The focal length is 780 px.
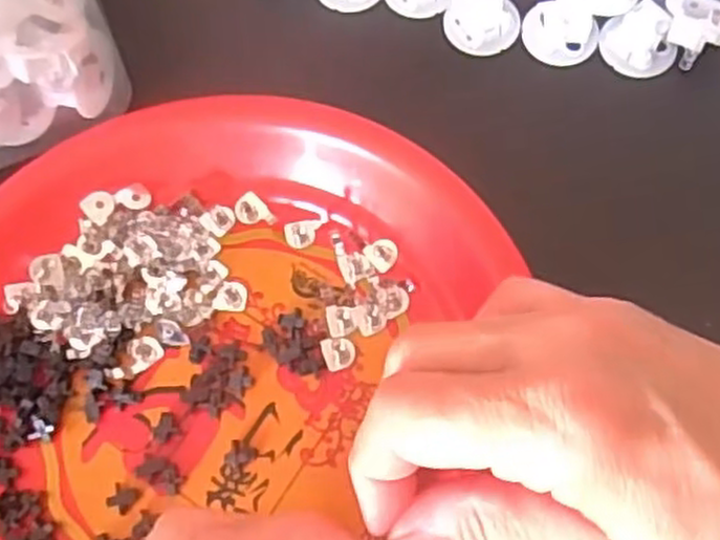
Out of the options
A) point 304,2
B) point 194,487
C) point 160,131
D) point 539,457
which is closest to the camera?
point 539,457

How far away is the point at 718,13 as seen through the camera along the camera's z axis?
0.32 m

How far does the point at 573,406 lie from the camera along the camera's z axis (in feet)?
0.53

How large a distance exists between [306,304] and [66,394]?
93mm

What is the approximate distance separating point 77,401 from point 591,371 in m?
0.20

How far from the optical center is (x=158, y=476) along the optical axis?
0.28 m

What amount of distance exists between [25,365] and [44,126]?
0.303 ft

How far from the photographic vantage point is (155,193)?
1.046 ft

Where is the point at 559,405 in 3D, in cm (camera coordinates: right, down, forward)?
(4.2, 2.8, 16.3)

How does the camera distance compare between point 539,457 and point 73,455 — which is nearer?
point 539,457

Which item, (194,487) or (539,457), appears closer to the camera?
(539,457)

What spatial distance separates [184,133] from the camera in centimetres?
31.7

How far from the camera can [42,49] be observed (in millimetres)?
271

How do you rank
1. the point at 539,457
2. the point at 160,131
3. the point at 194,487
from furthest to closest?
the point at 160,131, the point at 194,487, the point at 539,457

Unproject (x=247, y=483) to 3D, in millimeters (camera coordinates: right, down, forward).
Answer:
(-39, 75, 283)

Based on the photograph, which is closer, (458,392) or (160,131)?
(458,392)

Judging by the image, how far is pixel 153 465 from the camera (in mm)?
285

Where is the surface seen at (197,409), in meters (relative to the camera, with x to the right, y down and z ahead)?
(-0.058, 0.050, 0.290)

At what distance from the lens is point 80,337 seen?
301mm

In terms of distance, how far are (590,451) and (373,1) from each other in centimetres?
24.8

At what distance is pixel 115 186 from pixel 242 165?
5.0cm

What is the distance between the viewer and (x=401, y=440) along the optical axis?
185 mm
